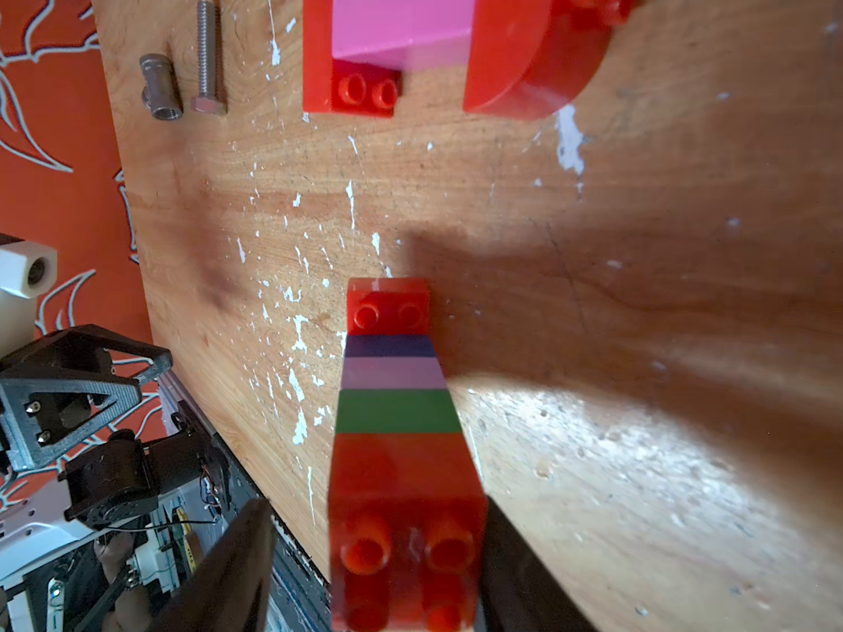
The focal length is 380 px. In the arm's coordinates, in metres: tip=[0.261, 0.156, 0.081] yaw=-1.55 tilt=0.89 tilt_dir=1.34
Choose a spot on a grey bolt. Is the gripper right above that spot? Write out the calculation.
Grey bolt: pixel (209, 56)
Spot straight below the gripper: (517, 417)
Gap right in the picture ≈ -0.240 m
Gap up in the picture ≈ 0.155 m
Picture right, in the arm's axes = (cos(yaw), sin(yaw)) = (cos(-1.55), sin(-1.55)) = (0.021, -1.000)
Picture up, in the arm's axes = (-sin(yaw), cos(yaw)) = (1.000, 0.021)
Move = gap right * picture right + gap up * picture up = -0.240 * (0.021, -1.000) + 0.155 * (1.000, 0.021) = (0.150, 0.243) m
Target = tip + move = (0.261, 0.156) + (0.150, 0.243) = (0.411, 0.399) m
Length of the move = sqrt(0.150^2 + 0.243^2) = 0.286 m
Lined up (within 0.02 m)? 0.286 >= 0.02, so no
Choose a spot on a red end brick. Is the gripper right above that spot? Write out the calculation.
Red end brick: pixel (400, 533)
Spot straight below the gripper: (517, 417)
Gap right in the picture ≈ 0.016 m, ignoring height (the point only appears left of the landing spot because of the viewpoint)
Gap up in the picture ≈ 0.011 m, ignoring height (the point only appears below the landing spot because of the viewpoint)
Picture right, in the arm's axes = (cos(yaw), sin(yaw)) = (cos(-1.55), sin(-1.55)) = (0.021, -1.000)
Picture up, in the arm's axes = (-sin(yaw), cos(yaw)) = (1.000, 0.021)
Move = gap right * picture right + gap up * picture up = 0.016 * (0.021, -1.000) + 0.011 * (1.000, 0.021) = (0.011, -0.016) m
Target = tip + move = (0.261, 0.156) + (0.011, -0.016) = (0.272, 0.140) m
Length of the move = sqrt(0.011^2 + (-0.016)^2) = 0.019 m
Lined up (within 0.02 m)? 0.019 < 0.02, so yes
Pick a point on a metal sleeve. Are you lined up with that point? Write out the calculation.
Metal sleeve: pixel (161, 86)
Spot straight below the gripper: (517, 417)
Gap right in the picture ≈ -0.350 m
Gap up in the picture ≈ 0.153 m
Picture right, in the arm's axes = (cos(yaw), sin(yaw)) = (cos(-1.55), sin(-1.55)) = (0.021, -1.000)
Picture up, in the arm's axes = (-sin(yaw), cos(yaw)) = (1.000, 0.021)
Move = gap right * picture right + gap up * picture up = -0.350 * (0.021, -1.000) + 0.153 * (1.000, 0.021) = (0.146, 0.353) m
Target = tip + move = (0.261, 0.156) + (0.146, 0.353) = (0.407, 0.509) m
Length of the move = sqrt(0.146^2 + 0.353^2) = 0.382 m
Lined up (within 0.02 m)? 0.382 >= 0.02, so no
